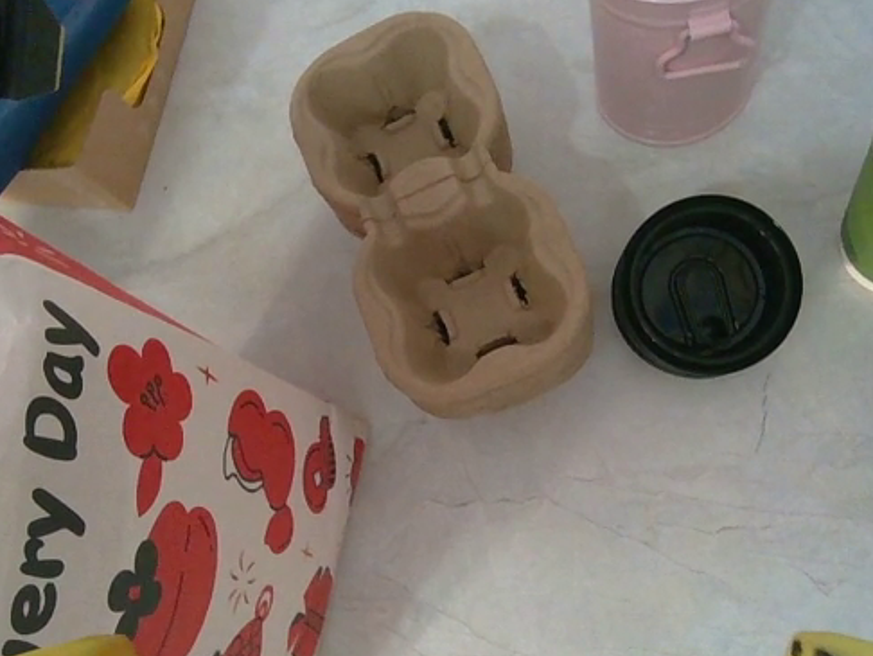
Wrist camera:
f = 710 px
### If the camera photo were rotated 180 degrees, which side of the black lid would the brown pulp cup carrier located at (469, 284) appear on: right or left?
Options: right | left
right

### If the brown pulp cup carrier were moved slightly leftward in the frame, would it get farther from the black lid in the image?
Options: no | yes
yes

